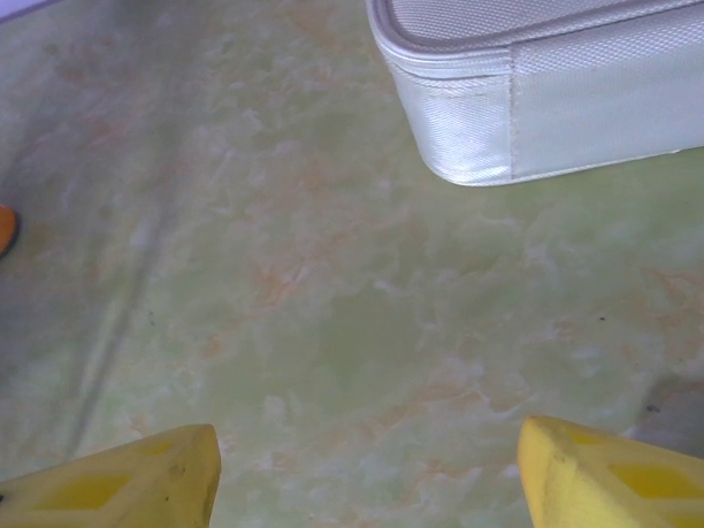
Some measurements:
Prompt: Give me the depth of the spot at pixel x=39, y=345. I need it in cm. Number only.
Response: 31.3

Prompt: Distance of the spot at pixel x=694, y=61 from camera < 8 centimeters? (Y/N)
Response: N

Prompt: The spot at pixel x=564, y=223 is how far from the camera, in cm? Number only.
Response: 22.4

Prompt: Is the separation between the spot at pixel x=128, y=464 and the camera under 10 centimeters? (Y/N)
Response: Y

